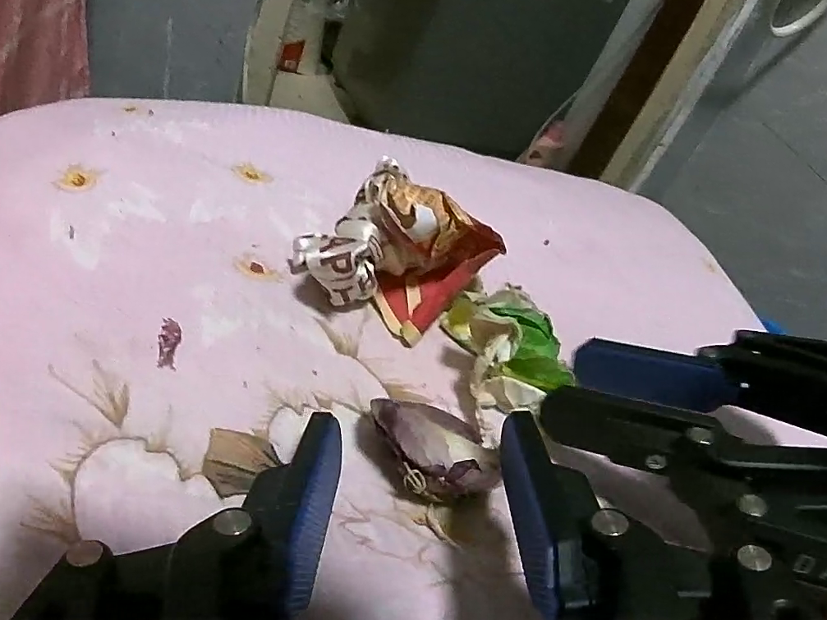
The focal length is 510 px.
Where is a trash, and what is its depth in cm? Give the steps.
Location: (406, 250)
Opposite edges: (340, 307), (448, 195)
Size in pixels = √((448 − 340)² + (307 − 195)²) = 156 px
Actual size ≈ 5.0 cm
Distance = focal length × actual size / size in pixels = 510 × 5.0 / 156 = 16.3 cm
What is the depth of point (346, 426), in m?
0.133
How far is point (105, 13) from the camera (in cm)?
42.9
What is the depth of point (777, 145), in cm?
72.4
